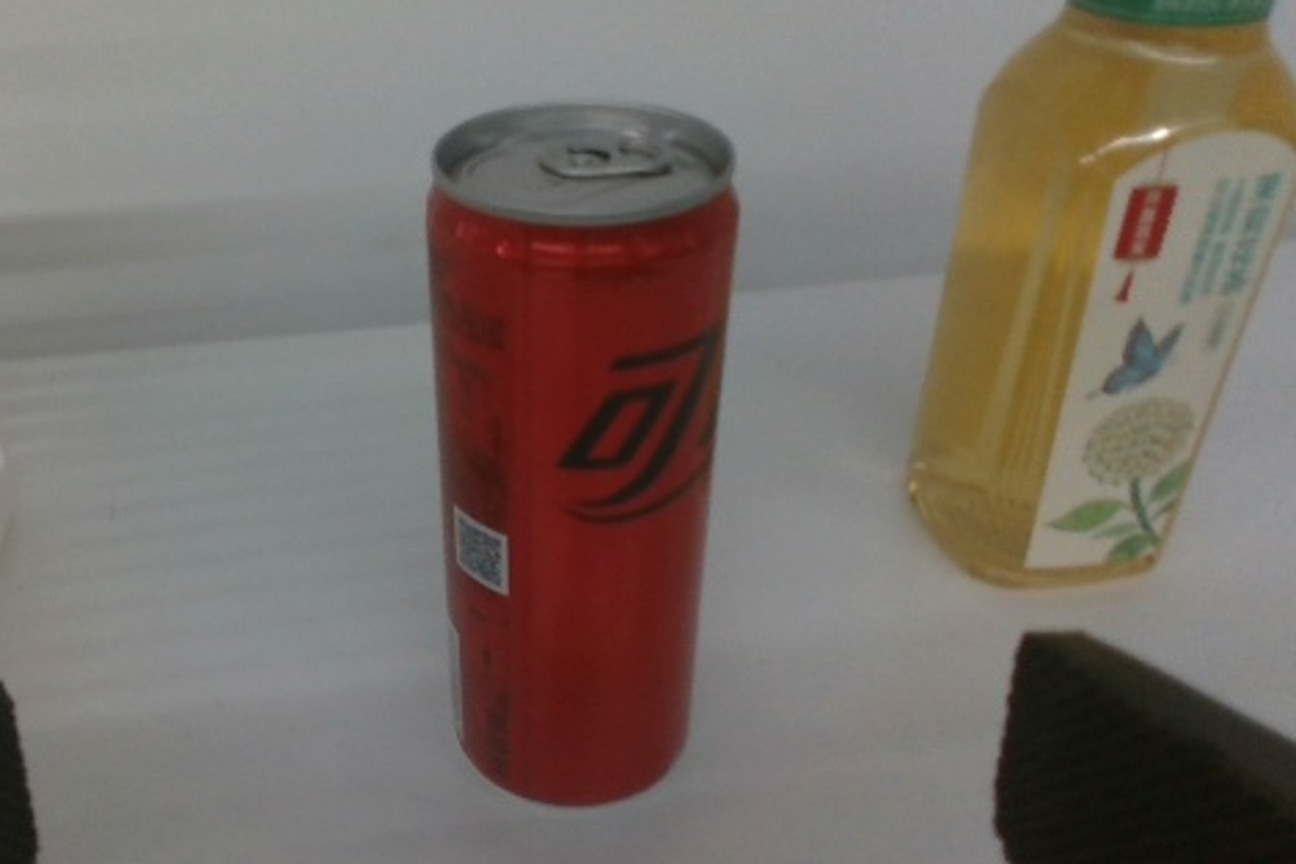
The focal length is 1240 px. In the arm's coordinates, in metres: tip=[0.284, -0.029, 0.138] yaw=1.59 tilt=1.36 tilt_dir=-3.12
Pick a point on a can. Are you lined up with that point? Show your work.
Can: at (576, 447)
Where the gripper would land, going straight down: below the image
Error right in the image ≈ 0.017 m
Error up in the image ≈ 0.104 m
Image right, in the arm's axes = (cos(yaw), sin(yaw)) = (cos(1.59), sin(1.59)) = (-0.019, 1.000)
Image up, in the arm's axes = (-sin(yaw), cos(yaw)) = (-1.000, -0.019)
Move = error right × image right + error up × image up = 0.017 × (-0.019, 1.000) + 0.104 × (-1.000, -0.019) = (-0.104, 0.015) m
New position = tip + move = (0.284, -0.029) + (-0.104, 0.015) = (0.180, -0.014) m
Length of the move = √((-0.104)² + 0.015²) = 0.105 m
Lined up (within 0.02 m)? 0.105 ≥ 0.02, so no
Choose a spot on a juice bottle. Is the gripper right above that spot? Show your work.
Juice bottle: at (1107, 265)
Where the gripper would land, going straight down: below the image
Error right in the image ≈ 0.142 m
Error up in the image ≈ 0.171 m
Image right, in the arm's axes = (cos(yaw), sin(yaw)) = (cos(1.59), sin(1.59)) = (-0.019, 1.000)
Image up, in the arm's axes = (-sin(yaw), cos(yaw)) = (-1.000, -0.019)
Move = error right × image right + error up × image up = 0.142 × (-0.019, 1.000) + 0.171 × (-1.000, -0.019) = (-0.174, 0.139) m
New position = tip + move = (0.284, -0.029) + (-0.174, 0.139) = (0.110, 0.110) m
Length of the move = √((-0.174)² + 0.139²) = 0.223 m
Lined up (within 0.02 m)? 0.223 ≥ 0.02, so no
